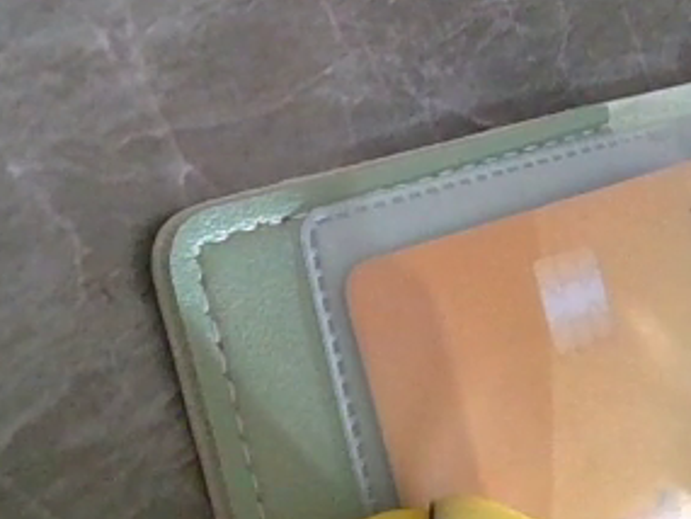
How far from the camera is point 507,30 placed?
0.368 feet

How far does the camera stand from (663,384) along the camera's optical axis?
109 mm

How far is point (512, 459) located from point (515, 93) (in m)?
0.04

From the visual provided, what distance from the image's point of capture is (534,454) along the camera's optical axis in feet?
0.33

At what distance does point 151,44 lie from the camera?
89 millimetres

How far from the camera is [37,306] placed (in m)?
0.08

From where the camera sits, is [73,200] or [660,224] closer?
[73,200]

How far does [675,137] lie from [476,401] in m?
0.05

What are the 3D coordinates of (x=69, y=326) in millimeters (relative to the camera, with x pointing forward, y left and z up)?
(85, 23, -6)

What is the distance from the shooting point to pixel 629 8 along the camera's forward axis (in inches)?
4.85

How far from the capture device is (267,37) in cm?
9.6

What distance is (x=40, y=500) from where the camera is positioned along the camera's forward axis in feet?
0.27

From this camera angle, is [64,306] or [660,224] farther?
[660,224]

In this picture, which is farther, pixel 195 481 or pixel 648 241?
pixel 648 241

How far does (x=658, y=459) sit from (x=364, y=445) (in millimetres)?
36

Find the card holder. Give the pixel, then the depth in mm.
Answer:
(246, 391), 93 mm

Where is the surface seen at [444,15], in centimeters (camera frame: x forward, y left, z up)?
(10.7, -1.1, 2.8)
